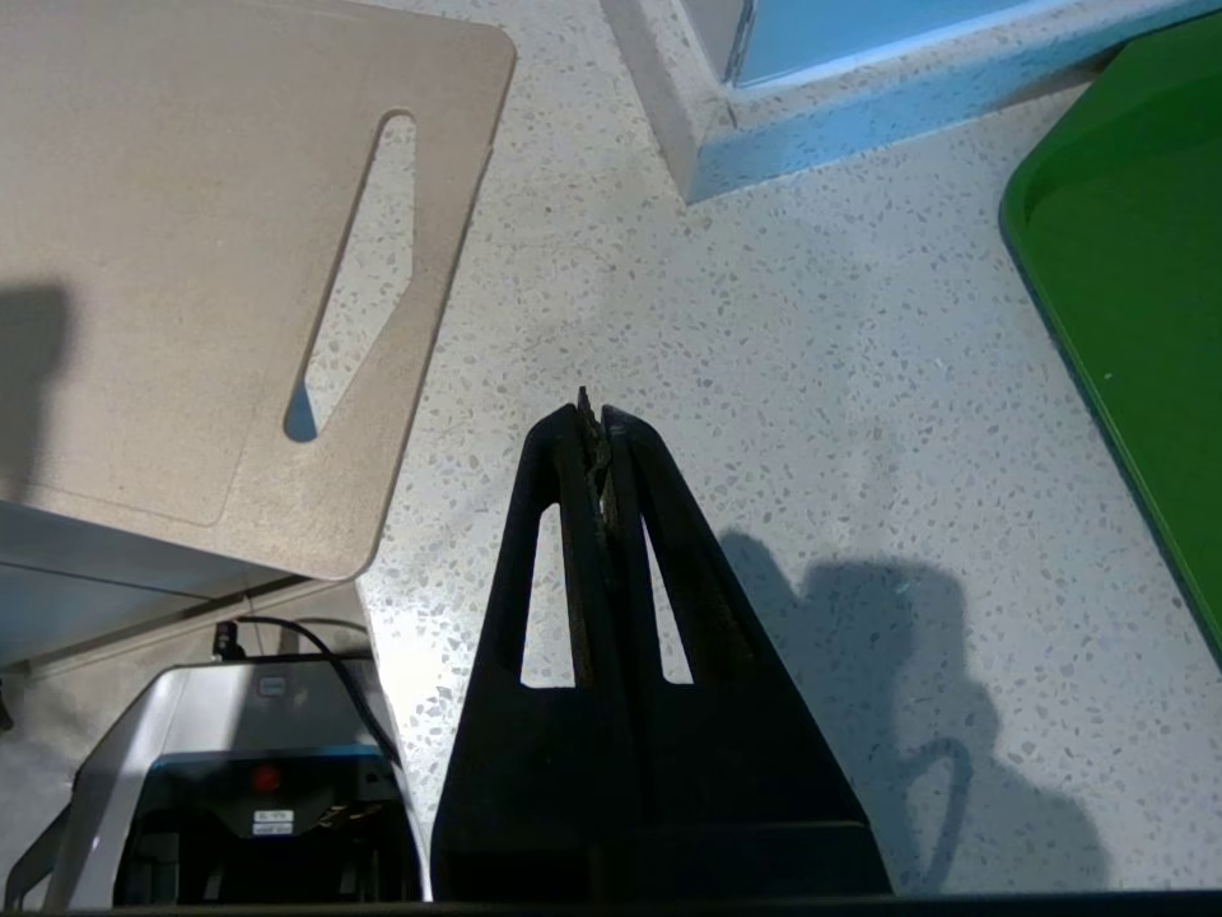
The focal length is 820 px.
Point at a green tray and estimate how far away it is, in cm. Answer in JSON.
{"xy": [1202, 294], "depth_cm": 29.5}
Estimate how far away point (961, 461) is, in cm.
29.1
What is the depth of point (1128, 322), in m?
0.295
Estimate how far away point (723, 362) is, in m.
0.305
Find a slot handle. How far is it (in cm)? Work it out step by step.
Location: (359, 280)
Opposite edges: (323, 426), (414, 137)
Apparent span = √((414 - 323)² + (426 - 137)²) = 303 px
True span ≈ 12.5 cm
Distance from the camera = focal length · true span / apparent span = 820 · 12.5 / 303 = 33.8 cm
